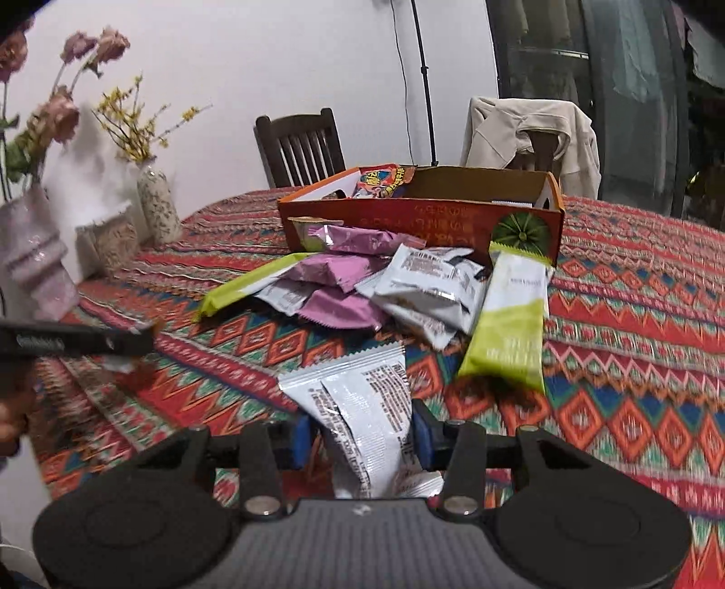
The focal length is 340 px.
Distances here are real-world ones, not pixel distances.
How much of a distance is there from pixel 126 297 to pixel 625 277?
64.3cm

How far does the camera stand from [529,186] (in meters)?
0.430

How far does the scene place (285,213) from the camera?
0.389m

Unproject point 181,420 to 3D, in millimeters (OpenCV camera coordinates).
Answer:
(-127, 65, 205)

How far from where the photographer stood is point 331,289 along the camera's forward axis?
0.895 ft

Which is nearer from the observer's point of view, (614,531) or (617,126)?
(614,531)

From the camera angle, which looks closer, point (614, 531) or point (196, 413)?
point (614, 531)

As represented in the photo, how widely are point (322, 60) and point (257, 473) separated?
144.6 centimetres

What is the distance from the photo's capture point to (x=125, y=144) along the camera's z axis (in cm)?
48.1

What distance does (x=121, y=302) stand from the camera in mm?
392

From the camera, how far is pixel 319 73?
1.027 metres

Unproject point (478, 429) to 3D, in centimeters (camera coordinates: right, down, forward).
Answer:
(3.3, 2.9, 8.9)

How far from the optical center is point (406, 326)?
10.06 inches

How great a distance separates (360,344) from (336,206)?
0.582ft

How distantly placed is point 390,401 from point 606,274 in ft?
0.986

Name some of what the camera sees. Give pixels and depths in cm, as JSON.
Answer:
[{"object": "beige jacket", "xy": [530, 136], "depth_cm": 98.0}, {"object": "open orange cardboard box", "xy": [408, 217], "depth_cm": 32.3}, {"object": "red patterned cloth", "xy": [634, 316], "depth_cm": 22.4}, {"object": "silver packet", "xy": [363, 389], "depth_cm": 12.9}]

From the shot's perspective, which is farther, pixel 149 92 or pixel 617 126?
pixel 617 126

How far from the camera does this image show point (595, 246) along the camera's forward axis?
0.340m
